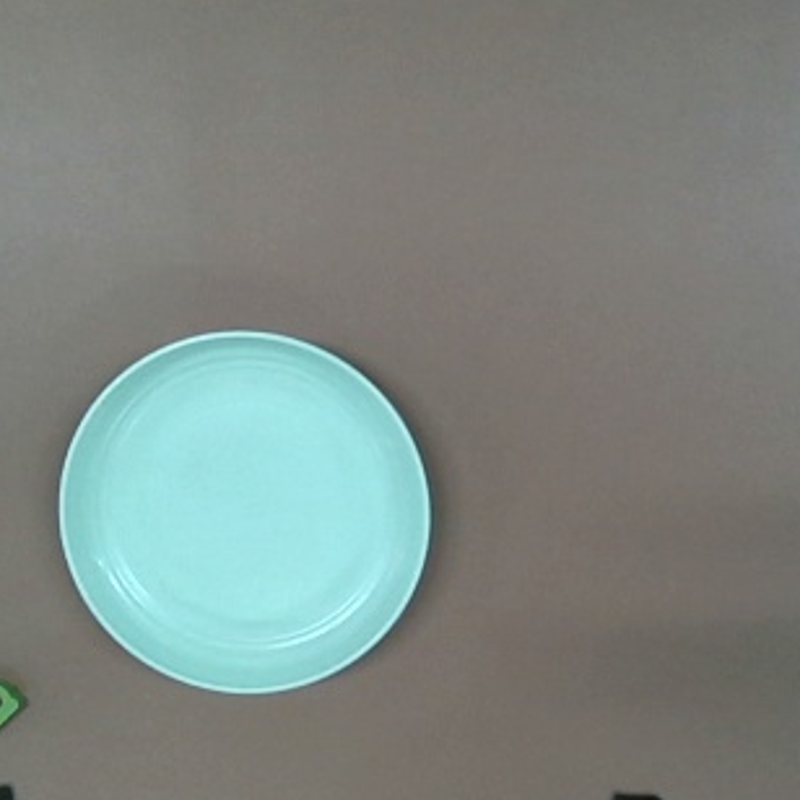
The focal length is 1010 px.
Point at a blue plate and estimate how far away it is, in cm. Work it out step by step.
Location: (245, 484)
Endpoints: (61, 512), (429, 512)
Span in pixels = 429 − 61 = 368 px
Physical span ≈ 19.7 cm
Distance from the camera = focal length × physical span / span in pixels = 1010 × 19.7 / 368 = 54.1 cm
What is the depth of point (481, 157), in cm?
52.8
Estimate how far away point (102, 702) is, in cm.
58.2
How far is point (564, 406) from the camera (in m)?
0.548
